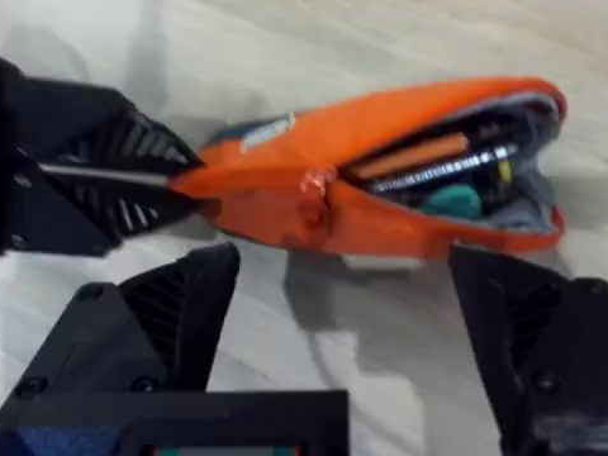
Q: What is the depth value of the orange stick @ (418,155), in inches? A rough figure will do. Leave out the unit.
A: 10
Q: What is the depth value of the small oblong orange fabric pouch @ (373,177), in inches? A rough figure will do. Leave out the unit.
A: 10
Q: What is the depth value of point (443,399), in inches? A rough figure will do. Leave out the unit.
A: 12
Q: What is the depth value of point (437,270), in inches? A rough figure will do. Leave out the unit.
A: 12
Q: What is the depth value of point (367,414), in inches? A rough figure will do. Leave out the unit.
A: 13
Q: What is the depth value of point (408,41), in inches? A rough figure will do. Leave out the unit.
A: 12
